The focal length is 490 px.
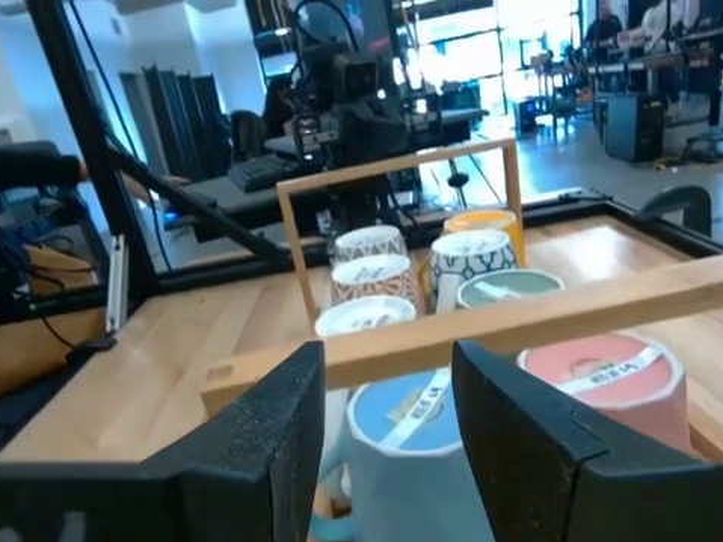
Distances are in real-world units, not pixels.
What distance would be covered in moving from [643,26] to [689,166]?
1380 millimetres

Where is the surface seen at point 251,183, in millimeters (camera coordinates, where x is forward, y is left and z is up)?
(1135, 256, 203)

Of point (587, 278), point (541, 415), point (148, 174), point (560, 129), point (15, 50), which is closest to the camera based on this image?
point (541, 415)

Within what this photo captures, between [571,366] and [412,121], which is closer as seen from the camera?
[571,366]

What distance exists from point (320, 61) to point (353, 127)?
11.7cm

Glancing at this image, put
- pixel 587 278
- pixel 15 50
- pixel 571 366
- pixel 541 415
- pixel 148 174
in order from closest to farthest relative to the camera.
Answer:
1. pixel 541 415
2. pixel 571 366
3. pixel 587 278
4. pixel 148 174
5. pixel 15 50

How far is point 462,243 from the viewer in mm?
410

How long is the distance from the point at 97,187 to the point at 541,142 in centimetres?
536.7

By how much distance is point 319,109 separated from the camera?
62.5cm

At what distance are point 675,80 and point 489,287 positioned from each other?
5060 mm

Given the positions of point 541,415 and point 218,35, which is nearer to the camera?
point 541,415

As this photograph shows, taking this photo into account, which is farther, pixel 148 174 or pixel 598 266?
pixel 148 174

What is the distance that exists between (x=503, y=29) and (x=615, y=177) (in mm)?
1775

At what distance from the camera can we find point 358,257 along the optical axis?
45.2cm

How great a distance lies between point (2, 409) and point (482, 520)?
124.7cm

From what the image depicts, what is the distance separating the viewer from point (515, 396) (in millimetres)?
78

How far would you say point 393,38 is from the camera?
1.03 m

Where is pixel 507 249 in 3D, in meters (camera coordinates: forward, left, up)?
(0.394, -0.116, 0.017)

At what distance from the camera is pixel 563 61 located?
4.83 meters

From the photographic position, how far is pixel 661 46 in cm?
432.4

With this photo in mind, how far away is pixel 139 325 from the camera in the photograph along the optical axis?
67.2cm

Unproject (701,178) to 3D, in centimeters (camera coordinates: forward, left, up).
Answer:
(370.9, -254.0, 68.9)

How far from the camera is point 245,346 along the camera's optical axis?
0.55 metres
